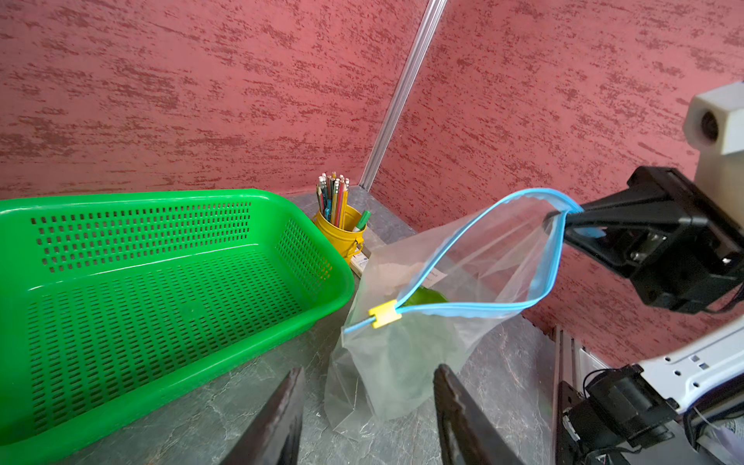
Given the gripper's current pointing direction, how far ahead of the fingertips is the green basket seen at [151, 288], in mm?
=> around 222 mm
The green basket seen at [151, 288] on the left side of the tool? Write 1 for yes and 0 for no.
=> 1
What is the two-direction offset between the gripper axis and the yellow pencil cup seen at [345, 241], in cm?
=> left: 4.3 cm / down: 13.7 cm
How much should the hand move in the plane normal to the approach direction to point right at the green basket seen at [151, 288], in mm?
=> left: 297 mm / down: 138 mm
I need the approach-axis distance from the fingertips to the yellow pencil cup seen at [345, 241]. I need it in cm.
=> around 34.5 cm
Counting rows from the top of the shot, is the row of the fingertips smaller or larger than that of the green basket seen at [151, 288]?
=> larger
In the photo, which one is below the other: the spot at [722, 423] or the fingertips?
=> the spot at [722, 423]
